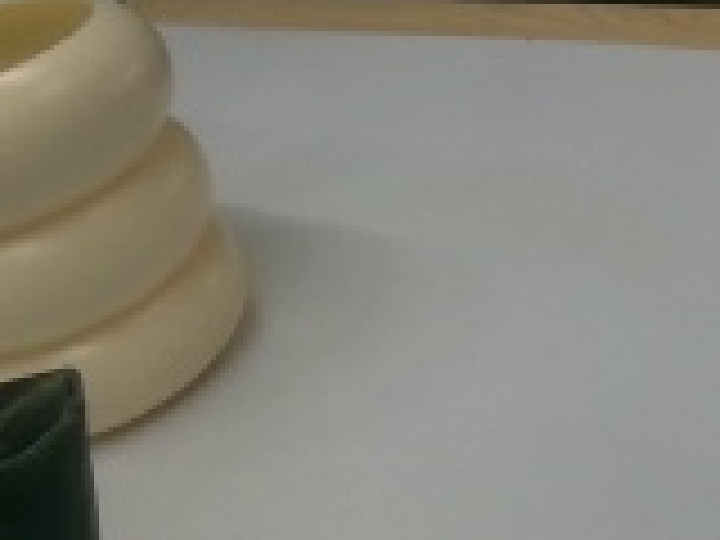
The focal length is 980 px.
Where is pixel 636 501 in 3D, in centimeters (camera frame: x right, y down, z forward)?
(6.2, 5.1, 20.9)

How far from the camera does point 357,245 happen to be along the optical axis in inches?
13.15

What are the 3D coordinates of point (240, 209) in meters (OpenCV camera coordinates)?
(-0.043, -0.022, 0.378)

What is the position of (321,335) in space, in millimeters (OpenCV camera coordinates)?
(-11, 20, 294)

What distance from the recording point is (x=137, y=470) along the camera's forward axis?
0.862ft

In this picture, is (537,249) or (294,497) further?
(537,249)

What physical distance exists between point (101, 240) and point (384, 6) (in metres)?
0.396

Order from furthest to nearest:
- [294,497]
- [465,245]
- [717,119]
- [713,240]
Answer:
[717,119] → [465,245] → [713,240] → [294,497]

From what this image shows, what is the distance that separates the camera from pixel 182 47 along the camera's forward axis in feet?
1.850

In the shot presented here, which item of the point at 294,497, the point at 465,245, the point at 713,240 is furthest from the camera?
the point at 465,245

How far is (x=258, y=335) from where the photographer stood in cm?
30.2

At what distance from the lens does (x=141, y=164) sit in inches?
10.11

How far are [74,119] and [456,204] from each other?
14.4 centimetres

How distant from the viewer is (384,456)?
0.797 feet

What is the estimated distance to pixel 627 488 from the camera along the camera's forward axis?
21.2 centimetres

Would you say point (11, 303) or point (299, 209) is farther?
point (299, 209)

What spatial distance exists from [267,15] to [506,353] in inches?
16.84

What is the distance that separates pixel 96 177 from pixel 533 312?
4.79 inches

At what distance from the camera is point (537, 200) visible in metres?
0.330

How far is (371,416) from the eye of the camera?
257 millimetres

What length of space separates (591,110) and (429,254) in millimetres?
107

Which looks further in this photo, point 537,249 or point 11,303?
point 537,249

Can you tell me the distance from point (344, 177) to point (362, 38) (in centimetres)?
15.5
